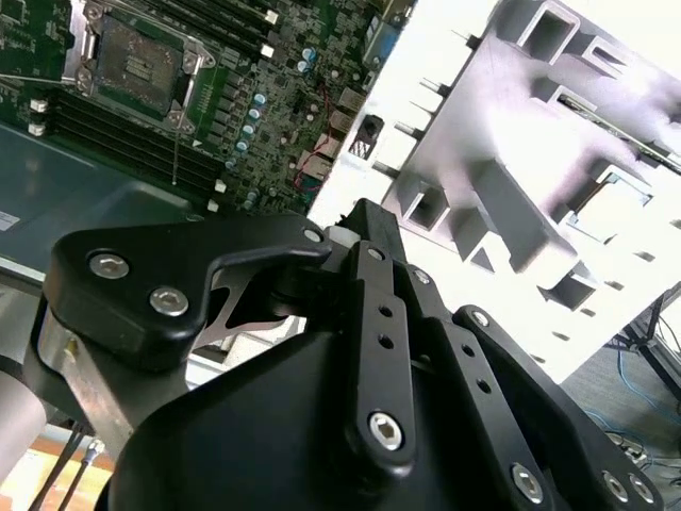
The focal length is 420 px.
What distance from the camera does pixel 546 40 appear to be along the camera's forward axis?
0.288m

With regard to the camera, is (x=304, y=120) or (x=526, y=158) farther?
(x=526, y=158)

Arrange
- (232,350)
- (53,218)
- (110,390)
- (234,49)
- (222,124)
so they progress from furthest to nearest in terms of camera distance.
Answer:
(222,124)
(234,49)
(53,218)
(232,350)
(110,390)

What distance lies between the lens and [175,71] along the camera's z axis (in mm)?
316

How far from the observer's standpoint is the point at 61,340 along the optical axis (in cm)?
7.5

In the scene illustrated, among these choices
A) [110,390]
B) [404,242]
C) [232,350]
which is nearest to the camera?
[110,390]

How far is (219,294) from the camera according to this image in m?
0.098

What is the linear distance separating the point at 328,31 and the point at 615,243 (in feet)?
1.067

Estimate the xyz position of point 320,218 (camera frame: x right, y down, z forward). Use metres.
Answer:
(-0.009, -0.017, 0.210)

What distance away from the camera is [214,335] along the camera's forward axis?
101 millimetres

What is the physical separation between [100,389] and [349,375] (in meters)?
0.041

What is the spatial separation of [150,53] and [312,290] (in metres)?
0.287

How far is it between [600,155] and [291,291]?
349 millimetres

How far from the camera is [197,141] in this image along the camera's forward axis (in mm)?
345

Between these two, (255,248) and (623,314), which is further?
(623,314)

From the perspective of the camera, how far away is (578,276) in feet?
1.219

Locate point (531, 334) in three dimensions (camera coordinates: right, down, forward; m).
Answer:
(0.215, 0.091, 0.469)

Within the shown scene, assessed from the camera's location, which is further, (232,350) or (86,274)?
(232,350)

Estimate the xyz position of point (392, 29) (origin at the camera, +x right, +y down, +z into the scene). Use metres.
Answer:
(0.025, -0.107, 0.200)

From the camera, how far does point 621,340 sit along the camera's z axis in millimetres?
1146

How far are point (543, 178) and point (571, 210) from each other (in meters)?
0.044

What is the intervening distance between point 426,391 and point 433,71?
0.993ft

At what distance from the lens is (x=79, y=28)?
0.295 m
